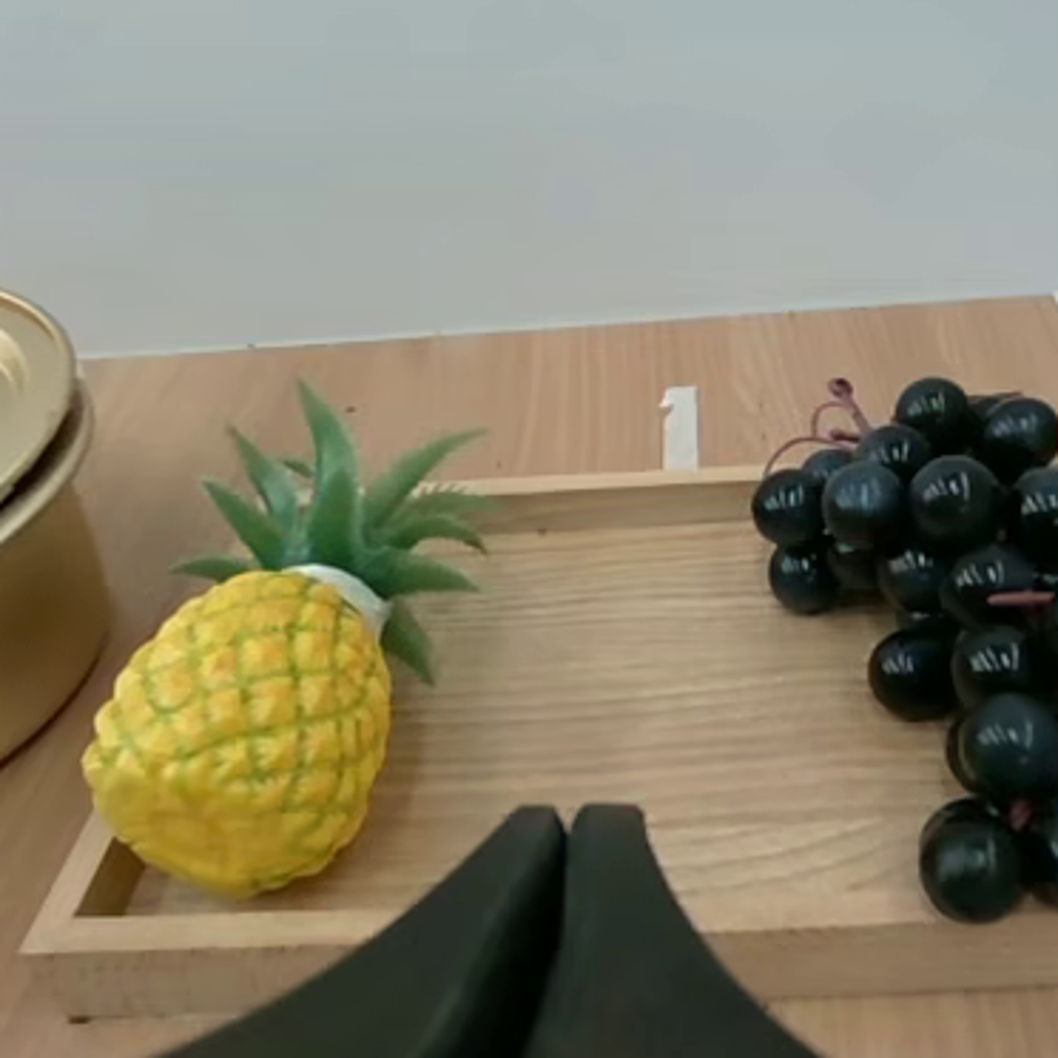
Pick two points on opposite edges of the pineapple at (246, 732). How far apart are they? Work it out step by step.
Physical span ≈ 10.1 cm
Edge pixels: (179, 877), (363, 486)
Span in the image = sqrt((363 - 179)^2 + (877 - 486)^2) = 432 px
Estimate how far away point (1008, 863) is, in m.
0.20
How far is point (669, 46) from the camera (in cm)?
40.4
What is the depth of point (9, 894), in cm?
25.9
